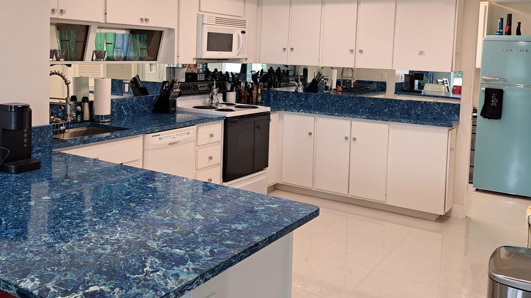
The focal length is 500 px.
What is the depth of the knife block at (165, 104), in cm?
458.6
